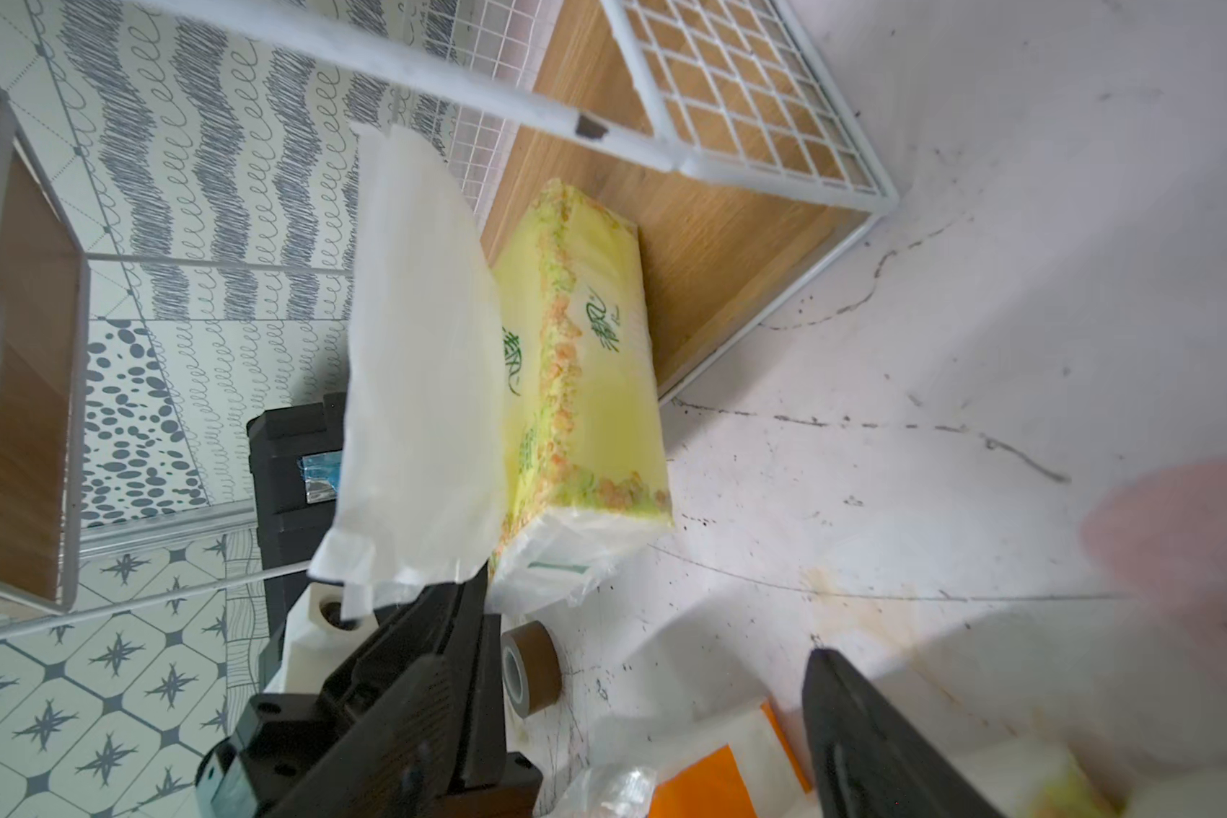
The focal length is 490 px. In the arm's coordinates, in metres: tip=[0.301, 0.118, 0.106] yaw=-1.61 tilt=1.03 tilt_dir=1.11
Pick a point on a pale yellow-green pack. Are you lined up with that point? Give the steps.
Pale yellow-green pack: pixel (583, 428)
Going straight down, the gripper lands at: (888, 564)
Gap right in the image ≈ -0.050 m
Gap up in the image ≈ 0.039 m
Image right, in the arm's axes = (cos(yaw), sin(yaw)) = (cos(-1.61), sin(-1.61)) = (-0.039, -0.999)
Image up, in the arm's axes = (-sin(yaw), cos(yaw)) = (0.999, -0.039)
Move = gap right · image right + gap up · image up = -0.050 · (-0.039, -0.999) + 0.039 · (0.999, -0.039) = (0.041, 0.048) m
Goal = tip + move = (0.301, 0.118) + (0.041, 0.048) = (0.342, 0.166) m
Length of the move = √(0.041² + 0.048²) = 0.063 m
Lined up (within 0.02 m)? 0.063 ≥ 0.02, so no
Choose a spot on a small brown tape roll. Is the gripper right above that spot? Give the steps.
Small brown tape roll: pixel (530, 666)
Going straight down, the gripper lands at: (888, 564)
Gap right in the image ≈ -0.233 m
Gap up in the image ≈ -0.150 m
Image right, in the arm's axes = (cos(yaw), sin(yaw)) = (cos(-1.61), sin(-1.61)) = (-0.039, -0.999)
Image up, in the arm's axes = (-sin(yaw), cos(yaw)) = (0.999, -0.039)
Move = gap right · image right + gap up · image up = -0.233 · (-0.039, -0.999) + (-0.150) · (0.999, -0.039) = (-0.141, 0.239) m
Goal = tip + move = (0.301, 0.118) + (-0.141, 0.239) = (0.160, 0.357) m
Length of the move = √((-0.141)² + 0.239²) = 0.277 m
Lined up (within 0.02 m)? 0.277 ≥ 0.02, so no
